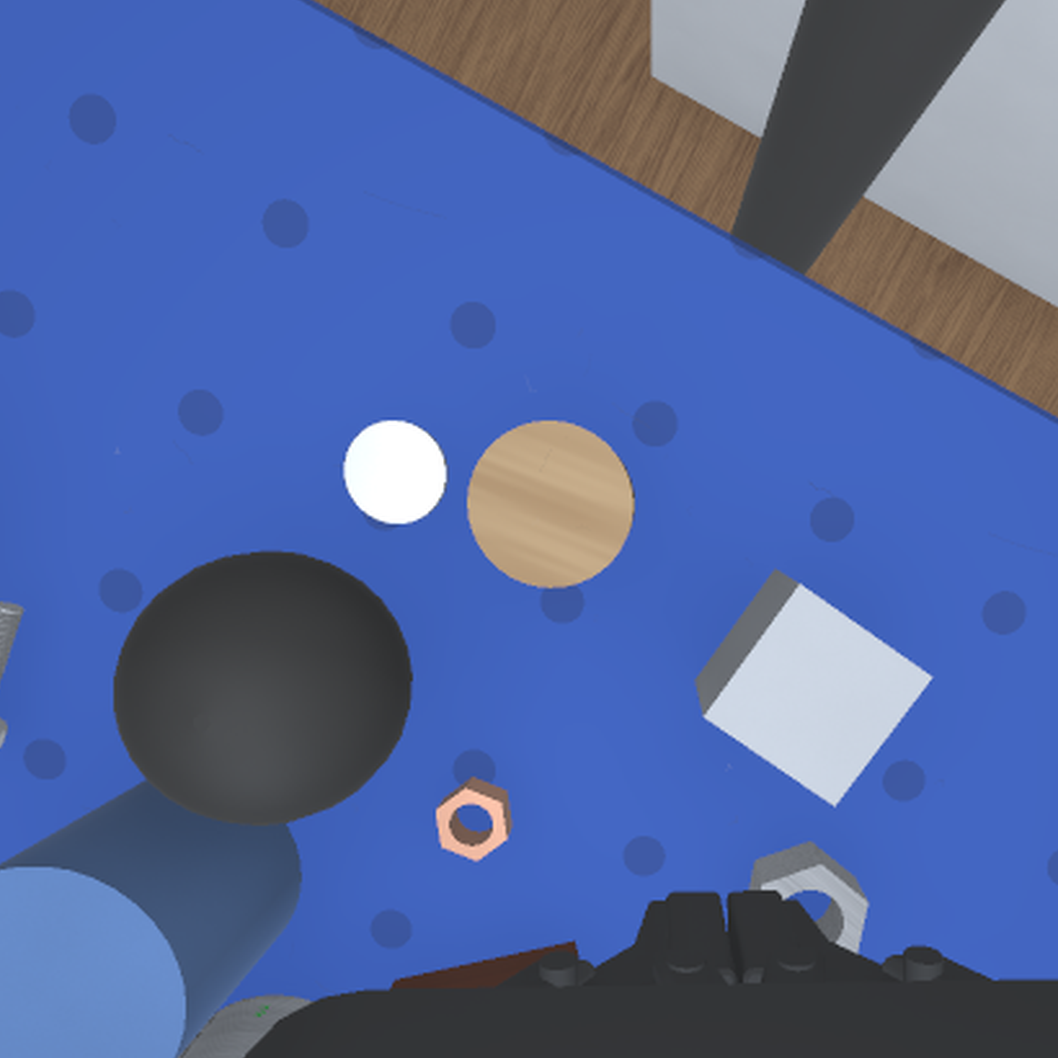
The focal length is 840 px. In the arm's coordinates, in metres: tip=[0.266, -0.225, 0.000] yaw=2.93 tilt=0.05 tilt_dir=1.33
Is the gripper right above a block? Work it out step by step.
Block: at (806, 687)
Where the gripper would land: (693, 776)
Offset right in the image ~ 0.021 m
Offset up in the image ~ 0.030 m
Image right, in the arm's axes = (cos(yaw), sin(yaw)) = (cos(2.93), sin(2.93)) = (-0.978, 0.210)
Image up, in the arm's axes = (-sin(yaw), cos(yaw)) = (-0.210, -0.978)
Move = offset right * image right + offset up * image up = 0.021 * (-0.978, 0.210) + 0.030 * (-0.210, -0.978) = (-0.027, -0.025) m
Target = tip + move = (0.266, -0.225) + (-0.027, -0.025) = (0.239, -0.250) m
Length of the move = sqrt((-0.027)**2 + (-0.025)**2) = 0.037 m
Lined up (within 0.02 m)? 0.037 >= 0.02, so no
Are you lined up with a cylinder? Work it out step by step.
Cylinder: at (550, 504)
Where the gripper would land: (693, 776)
Offset right in the image ~ -0.031 m
Offset up in the image ~ 0.068 m
Image right, in the arm's axes = (cos(yaw), sin(yaw)) = (cos(2.93), sin(2.93)) = (-0.978, 0.210)
Image up, in the arm's axes = (-sin(yaw), cos(yaw)) = (-0.210, -0.978)
Move = offset right * image right + offset up * image up = -0.031 * (-0.978, 0.210) + 0.068 * (-0.210, -0.978) = (0.016, -0.073) m
Target = tip + move = (0.266, -0.225) + (0.016, -0.073) = (0.282, -0.298) m
Length of the move = sqrt(0.016**2 + (-0.073)**2) = 0.075 m
Lined up (within 0.02 m)? 0.075 >= 0.02, so no
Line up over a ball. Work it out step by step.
Ball: at (261, 687)
Where the gripper would land: (693, 776)
Offset right in the image ~ -0.080 m
Offset up in the image ~ 0.037 m
Image right, in the arm's axes = (cos(yaw), sin(yaw)) = (cos(2.93), sin(2.93)) = (-0.978, 0.210)
Image up, in the arm's axes = (-sin(yaw), cos(yaw)) = (-0.210, -0.978)
Move = offset right * image right + offset up * image up = -0.080 * (-0.978, 0.210) + 0.037 * (-0.210, -0.978) = (0.070, -0.053) m
Target = tip + move = (0.266, -0.225) + (0.070, -0.053) = (0.336, -0.278) m
Length of the move = sqrt(0.070**2 + (-0.053)**2) = 0.088 m
Already lined up (within 0.02 m)? 0.088 >= 0.02, so no
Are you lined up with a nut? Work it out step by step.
Nut: at (824, 876)
Where the gripper would land: (693, 776)
Offset right in the image ~ 0.029 m
Offset up in the image ~ -0.020 m
Image right, in the arm's axes = (cos(yaw), sin(yaw)) = (cos(2.93), sin(2.93)) = (-0.978, 0.210)
Image up, in the arm's axes = (-sin(yaw), cos(yaw)) = (-0.210, -0.978)
Move = offset right * image right + offset up * image up = 0.029 * (-0.978, 0.210) + (-0.020) * (-0.210, -0.978) = (-0.024, 0.026) m
Target = tip + move = (0.266, -0.225) + (-0.024, 0.026) = (0.242, -0.199) m
Length of the move = sqrt((-0.024)**2 + 0.026**2) = 0.035 m
Lined up (within 0.02 m)? 0.035 >= 0.02, so no
